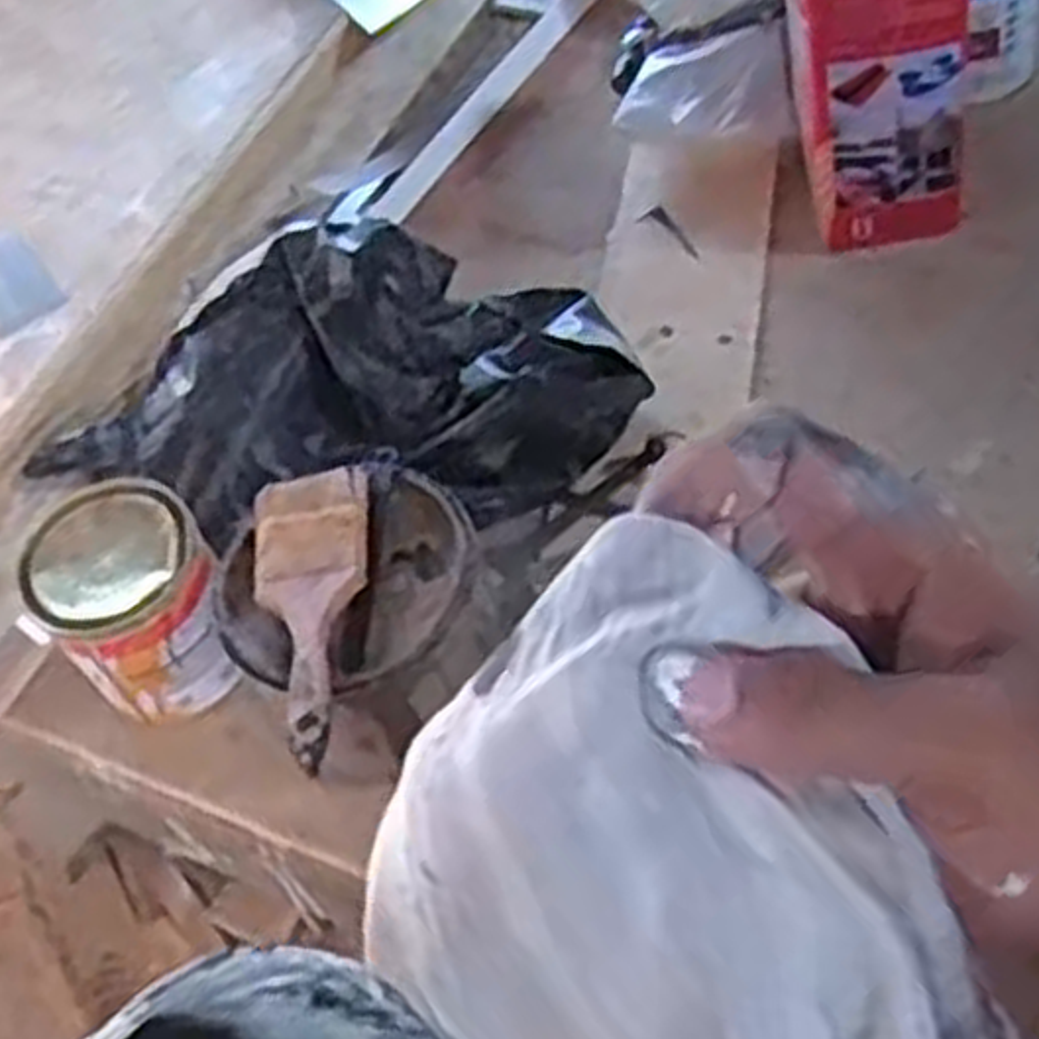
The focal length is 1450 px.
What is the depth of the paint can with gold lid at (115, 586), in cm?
90.3
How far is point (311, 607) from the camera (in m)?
0.801
